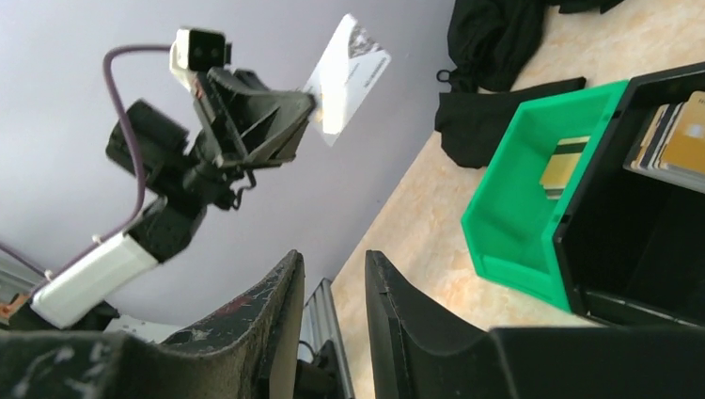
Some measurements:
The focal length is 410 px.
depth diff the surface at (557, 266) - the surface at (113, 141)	-0.110 metres
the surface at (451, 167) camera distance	0.661 metres
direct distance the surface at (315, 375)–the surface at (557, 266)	0.425 metres
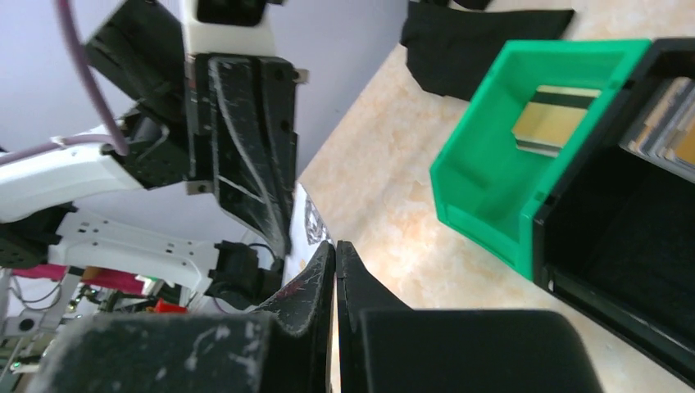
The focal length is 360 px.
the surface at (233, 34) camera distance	0.217 metres
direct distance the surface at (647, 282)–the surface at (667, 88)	0.130 metres
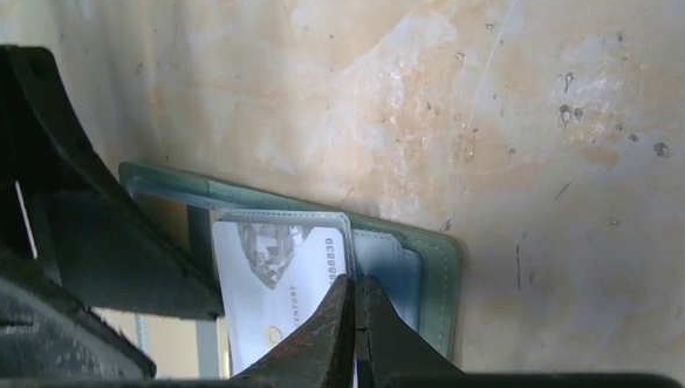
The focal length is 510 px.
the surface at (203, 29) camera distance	0.180 metres
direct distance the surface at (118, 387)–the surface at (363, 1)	0.125 metres
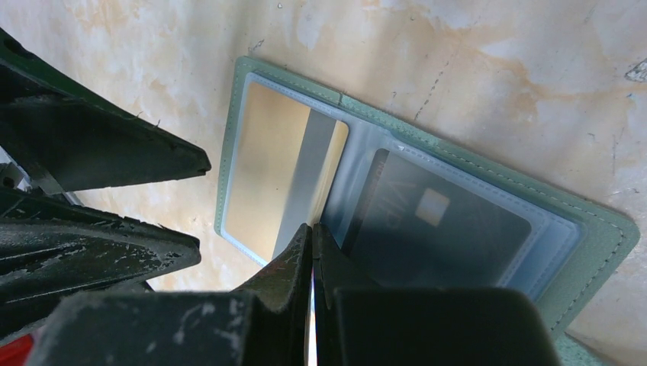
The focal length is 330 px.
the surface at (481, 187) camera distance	0.107 metres
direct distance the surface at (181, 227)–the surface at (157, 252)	0.126 metres
